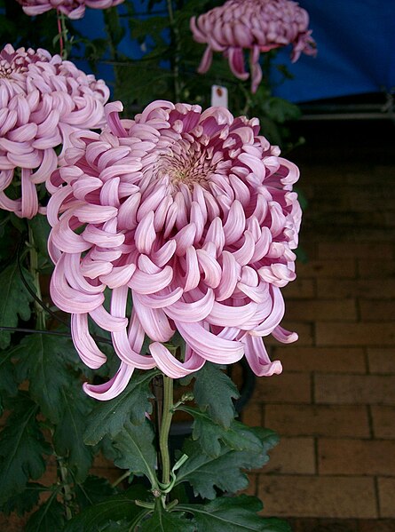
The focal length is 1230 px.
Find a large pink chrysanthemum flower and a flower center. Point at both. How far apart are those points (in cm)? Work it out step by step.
Large pink chrysanthemum flower: pixel (173, 240), depth ≈ 85.3 cm
Flower center: pixel (188, 168), depth ≈ 89.6 cm
Difference across the image ≈ 5.4 cm
Depth difference = 89.6 - 85.3 = 4.3 cm
Distance = √(difference across the image² + depth difference²) = √(5.4² + 4.3²) = 6.9 cm
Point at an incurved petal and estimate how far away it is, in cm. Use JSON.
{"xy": [174, 363], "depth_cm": 87.6}
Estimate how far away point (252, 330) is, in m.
0.885
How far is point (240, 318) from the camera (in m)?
0.865
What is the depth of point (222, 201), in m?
0.870
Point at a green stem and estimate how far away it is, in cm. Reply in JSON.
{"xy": [166, 429], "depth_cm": 103.3}
